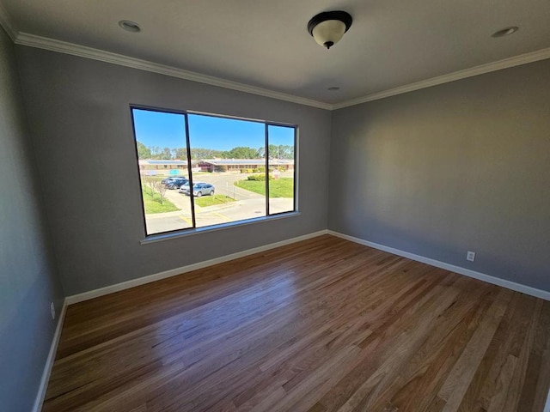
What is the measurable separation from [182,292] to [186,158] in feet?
5.57

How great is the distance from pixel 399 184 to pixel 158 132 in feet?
11.7

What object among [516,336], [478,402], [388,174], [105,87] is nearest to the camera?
[478,402]

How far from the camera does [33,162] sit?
2.04m

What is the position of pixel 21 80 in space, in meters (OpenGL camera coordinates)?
(-2.24, 1.11, -1.99)

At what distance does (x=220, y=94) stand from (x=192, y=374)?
3131 mm

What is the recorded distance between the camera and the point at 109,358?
5.74 ft

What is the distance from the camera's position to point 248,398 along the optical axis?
56.9 inches

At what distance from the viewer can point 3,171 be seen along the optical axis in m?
1.41

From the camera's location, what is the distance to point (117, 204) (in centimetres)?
256

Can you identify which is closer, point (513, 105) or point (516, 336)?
point (516, 336)

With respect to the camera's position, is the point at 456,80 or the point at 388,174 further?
the point at 388,174

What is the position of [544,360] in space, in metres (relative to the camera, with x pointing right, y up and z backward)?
(2.04, -1.17, -1.70)

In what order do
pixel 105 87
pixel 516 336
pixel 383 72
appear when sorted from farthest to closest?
pixel 383 72
pixel 105 87
pixel 516 336

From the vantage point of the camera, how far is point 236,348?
185 cm

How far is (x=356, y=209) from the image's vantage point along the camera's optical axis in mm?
4262

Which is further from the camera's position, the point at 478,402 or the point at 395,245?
the point at 395,245

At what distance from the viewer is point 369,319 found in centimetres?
217

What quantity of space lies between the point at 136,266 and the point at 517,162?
4.61 m

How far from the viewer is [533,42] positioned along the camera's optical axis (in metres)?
2.11

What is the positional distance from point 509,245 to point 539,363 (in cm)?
145

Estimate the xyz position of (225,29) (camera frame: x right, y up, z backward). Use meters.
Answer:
(-0.42, 1.50, -1.91)

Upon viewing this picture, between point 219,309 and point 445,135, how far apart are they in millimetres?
3590
